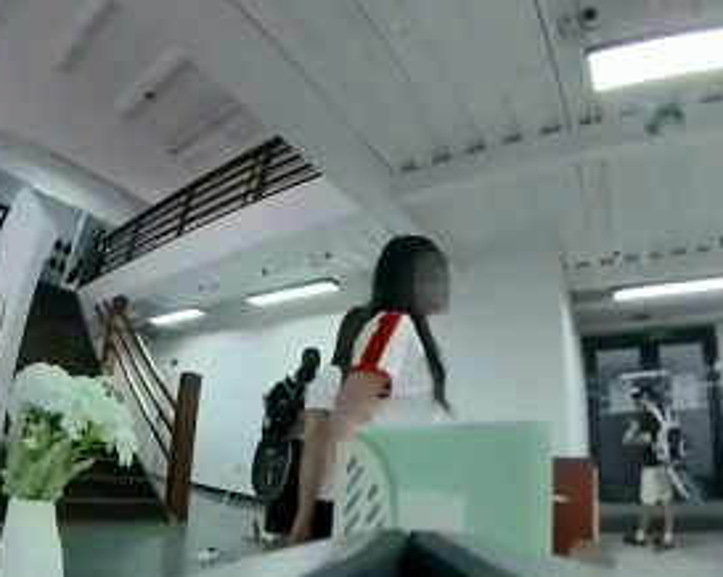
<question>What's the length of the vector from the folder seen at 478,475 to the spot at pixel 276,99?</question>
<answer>My estimate is 2.08 metres.</answer>
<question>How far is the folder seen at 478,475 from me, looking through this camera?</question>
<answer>Its depth is about 0.28 metres.</answer>
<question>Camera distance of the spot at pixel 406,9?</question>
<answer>Maybe 1.63 metres.</answer>
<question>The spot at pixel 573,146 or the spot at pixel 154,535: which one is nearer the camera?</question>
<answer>The spot at pixel 573,146 is closer to the camera.</answer>
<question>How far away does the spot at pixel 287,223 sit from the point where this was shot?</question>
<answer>It's roughly 3.18 metres from the lens.</answer>
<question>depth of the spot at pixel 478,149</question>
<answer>Looks like 2.39 metres.</answer>
